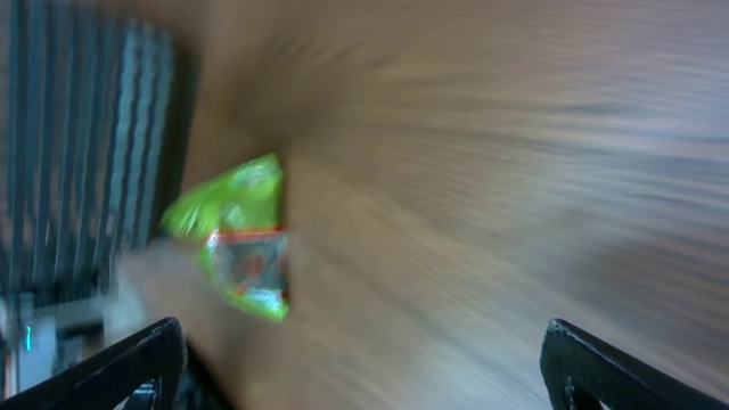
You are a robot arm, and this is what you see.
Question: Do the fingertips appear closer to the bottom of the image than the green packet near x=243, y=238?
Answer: Yes.

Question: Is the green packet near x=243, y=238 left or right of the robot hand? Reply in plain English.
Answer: The green packet near x=243, y=238? left.

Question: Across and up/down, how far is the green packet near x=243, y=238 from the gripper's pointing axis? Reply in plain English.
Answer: Go 131mm to the left and 132mm down.

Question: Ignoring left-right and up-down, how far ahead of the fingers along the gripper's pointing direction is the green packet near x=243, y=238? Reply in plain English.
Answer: 279mm more.

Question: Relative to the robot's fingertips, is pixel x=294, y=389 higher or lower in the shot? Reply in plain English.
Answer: Pixel x=294, y=389 is lower in the shot.

